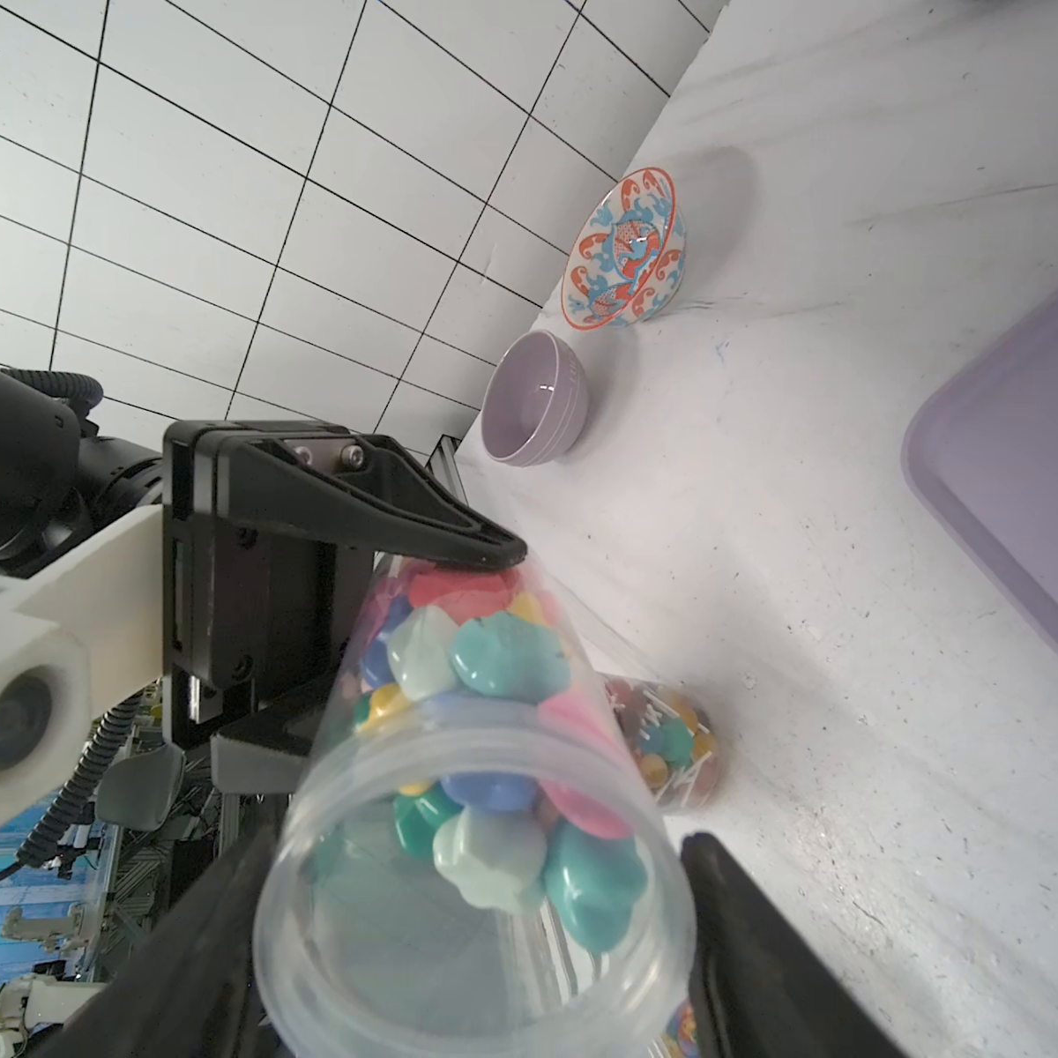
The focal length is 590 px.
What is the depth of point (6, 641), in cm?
11.7
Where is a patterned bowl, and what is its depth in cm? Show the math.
Position in the image: (631, 244)
Opposite edges: (620, 326), (628, 175)
Apparent size = √((628 - 620)² + (326 - 175)²) = 151 px
Physical size ≈ 12.5 cm
Depth = focal length × physical size / apparent size = 590 × 12.5 / 151 = 48.8 cm
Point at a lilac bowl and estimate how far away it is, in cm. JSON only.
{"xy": [519, 398], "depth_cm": 57.0}
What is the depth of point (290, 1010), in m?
0.079
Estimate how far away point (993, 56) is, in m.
0.317
